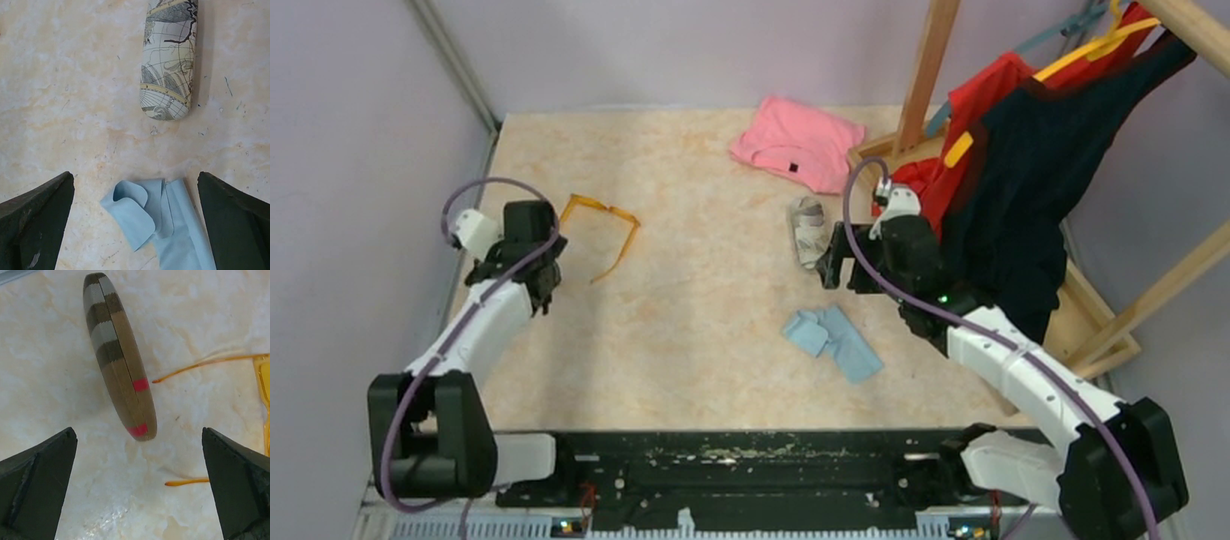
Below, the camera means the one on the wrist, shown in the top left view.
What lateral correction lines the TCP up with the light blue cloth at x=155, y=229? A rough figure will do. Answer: right: 2cm
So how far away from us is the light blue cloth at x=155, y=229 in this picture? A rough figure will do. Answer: 27cm
